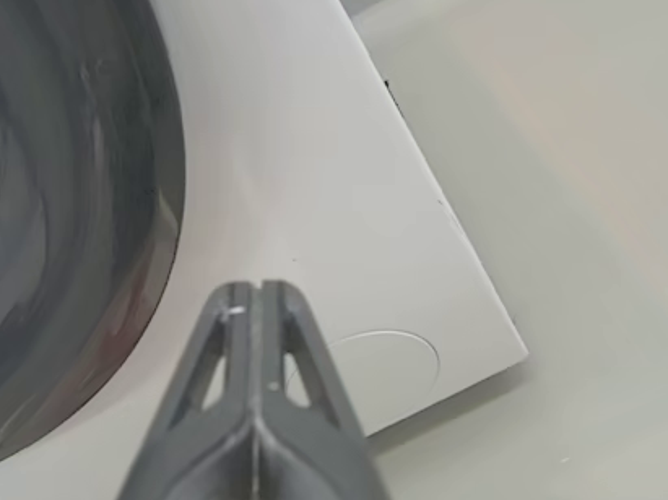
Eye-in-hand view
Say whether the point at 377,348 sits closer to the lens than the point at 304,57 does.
no

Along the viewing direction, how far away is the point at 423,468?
62.1 cm

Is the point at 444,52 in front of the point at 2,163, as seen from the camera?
no

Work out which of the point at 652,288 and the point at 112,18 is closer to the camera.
the point at 112,18

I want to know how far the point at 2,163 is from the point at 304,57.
16.3 cm

